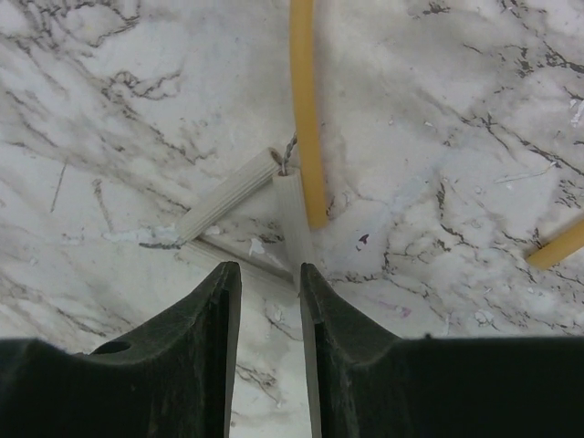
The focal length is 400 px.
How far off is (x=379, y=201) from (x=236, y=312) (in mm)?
69

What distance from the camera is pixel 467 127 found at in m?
0.139

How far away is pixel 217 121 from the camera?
0.155 meters

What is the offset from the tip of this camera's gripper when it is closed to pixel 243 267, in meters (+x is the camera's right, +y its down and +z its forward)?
(-0.013, 0.002, 0.029)

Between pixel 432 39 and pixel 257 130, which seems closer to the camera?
pixel 432 39

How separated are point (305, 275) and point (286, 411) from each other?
0.396 ft

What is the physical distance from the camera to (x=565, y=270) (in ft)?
0.505

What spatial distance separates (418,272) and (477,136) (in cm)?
5.8

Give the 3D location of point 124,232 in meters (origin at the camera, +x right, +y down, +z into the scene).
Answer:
(-0.079, 0.006, 0.184)

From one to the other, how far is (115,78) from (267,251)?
0.308 feet

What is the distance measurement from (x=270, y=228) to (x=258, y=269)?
2.1cm

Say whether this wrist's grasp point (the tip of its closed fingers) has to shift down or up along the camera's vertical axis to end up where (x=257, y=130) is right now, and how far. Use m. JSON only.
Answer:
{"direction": "up", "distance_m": 0.054}

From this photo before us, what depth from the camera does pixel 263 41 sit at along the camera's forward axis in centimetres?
14.0

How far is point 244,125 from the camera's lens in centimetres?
15.3

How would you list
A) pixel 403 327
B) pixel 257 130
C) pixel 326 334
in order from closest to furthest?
pixel 326 334
pixel 257 130
pixel 403 327

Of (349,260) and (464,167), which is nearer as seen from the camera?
(464,167)

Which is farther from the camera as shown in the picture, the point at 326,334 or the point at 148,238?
the point at 148,238

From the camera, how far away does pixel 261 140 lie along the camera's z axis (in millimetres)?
154

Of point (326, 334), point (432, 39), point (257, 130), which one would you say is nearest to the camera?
point (326, 334)

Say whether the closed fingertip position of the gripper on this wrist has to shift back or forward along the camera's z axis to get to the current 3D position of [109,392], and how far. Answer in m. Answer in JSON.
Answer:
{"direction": "back", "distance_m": 0.103}

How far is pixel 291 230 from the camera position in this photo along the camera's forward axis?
16.2 centimetres

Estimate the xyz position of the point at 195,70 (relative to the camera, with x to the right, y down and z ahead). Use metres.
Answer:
(-0.036, -0.056, 0.148)

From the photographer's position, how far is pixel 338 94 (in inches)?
5.61

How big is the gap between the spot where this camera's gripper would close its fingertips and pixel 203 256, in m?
0.046

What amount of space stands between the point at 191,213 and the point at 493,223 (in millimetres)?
122

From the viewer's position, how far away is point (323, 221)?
0.524 feet

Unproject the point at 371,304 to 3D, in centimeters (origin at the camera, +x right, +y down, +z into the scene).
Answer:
(3.5, 3.8, 17.5)
